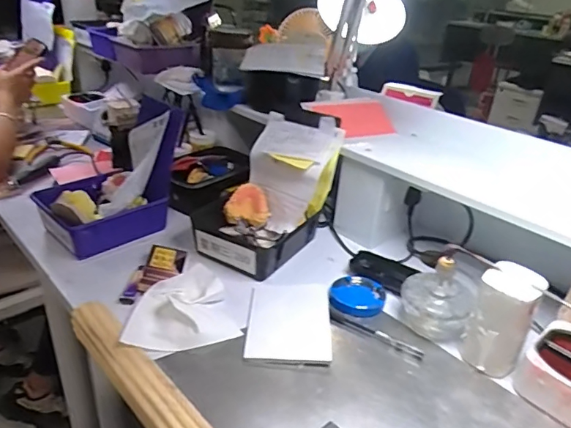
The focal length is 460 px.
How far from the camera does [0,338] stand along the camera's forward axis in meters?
1.304

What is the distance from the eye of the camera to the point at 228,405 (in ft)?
1.640

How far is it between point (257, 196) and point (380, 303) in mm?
267

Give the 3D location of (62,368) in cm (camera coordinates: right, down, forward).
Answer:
(-46.0, 31.8, 96.0)

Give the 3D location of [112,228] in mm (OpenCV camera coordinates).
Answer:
(-269, 22, 721)

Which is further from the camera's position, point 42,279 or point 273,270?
point 42,279

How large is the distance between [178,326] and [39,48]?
832 millimetres

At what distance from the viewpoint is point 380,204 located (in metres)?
0.762

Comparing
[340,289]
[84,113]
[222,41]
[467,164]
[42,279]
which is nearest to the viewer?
[340,289]

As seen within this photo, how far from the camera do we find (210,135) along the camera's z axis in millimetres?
1016

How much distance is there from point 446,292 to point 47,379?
1115mm

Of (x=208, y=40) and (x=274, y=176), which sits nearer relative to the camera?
(x=274, y=176)

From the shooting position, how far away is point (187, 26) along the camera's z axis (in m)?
1.179

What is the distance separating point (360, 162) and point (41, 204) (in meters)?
0.500

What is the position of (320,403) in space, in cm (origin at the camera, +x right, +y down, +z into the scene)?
(3.8, 20.8, 51.1)

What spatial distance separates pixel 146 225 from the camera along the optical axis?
765 millimetres

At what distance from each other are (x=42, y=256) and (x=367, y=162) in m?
0.533

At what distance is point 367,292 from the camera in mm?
672

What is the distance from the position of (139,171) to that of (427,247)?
1.632 ft

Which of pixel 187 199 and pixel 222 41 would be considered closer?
pixel 187 199

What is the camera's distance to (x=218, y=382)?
0.527 m

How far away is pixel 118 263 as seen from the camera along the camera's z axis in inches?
28.12

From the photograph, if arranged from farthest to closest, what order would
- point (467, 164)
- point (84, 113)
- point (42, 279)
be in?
point (84, 113) > point (42, 279) > point (467, 164)
